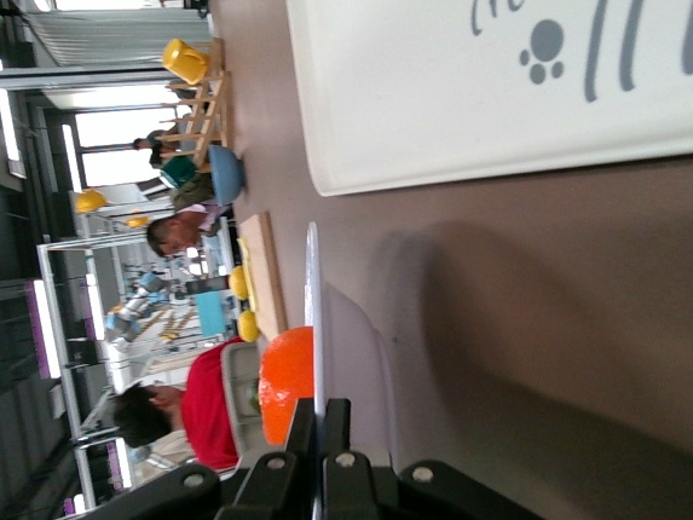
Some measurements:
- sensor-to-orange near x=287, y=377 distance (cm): 22
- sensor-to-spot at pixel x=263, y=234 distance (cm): 77
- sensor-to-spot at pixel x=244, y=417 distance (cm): 157
